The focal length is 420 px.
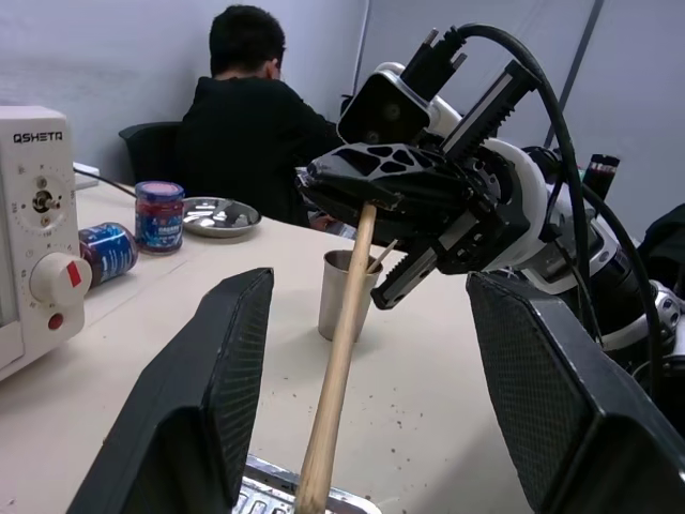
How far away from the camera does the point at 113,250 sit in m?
0.457

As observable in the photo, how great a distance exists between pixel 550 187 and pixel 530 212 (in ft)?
0.094

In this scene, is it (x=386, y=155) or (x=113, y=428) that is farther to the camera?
(x=386, y=155)

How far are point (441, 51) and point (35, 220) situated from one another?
27.5 cm

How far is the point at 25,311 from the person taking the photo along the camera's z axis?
11.23 inches

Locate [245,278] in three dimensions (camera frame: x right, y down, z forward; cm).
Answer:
(-1.9, 0.4, 8.6)

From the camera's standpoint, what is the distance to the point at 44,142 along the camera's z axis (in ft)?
0.914

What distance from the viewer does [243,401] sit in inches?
2.81

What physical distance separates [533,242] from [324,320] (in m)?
0.270

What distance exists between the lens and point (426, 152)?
198 mm

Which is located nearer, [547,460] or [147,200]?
[547,460]

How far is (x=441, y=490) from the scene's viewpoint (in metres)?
0.292

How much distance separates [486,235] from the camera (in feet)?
0.640

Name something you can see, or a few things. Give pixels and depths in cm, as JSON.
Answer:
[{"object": "wooden skewer", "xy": [340, 365], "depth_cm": 9.9}, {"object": "cup", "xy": [334, 290], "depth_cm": 43.7}]

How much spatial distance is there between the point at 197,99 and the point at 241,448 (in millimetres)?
1154

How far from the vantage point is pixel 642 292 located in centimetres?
22.4

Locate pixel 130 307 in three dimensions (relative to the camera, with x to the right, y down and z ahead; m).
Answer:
(-0.214, 0.051, 0.434)
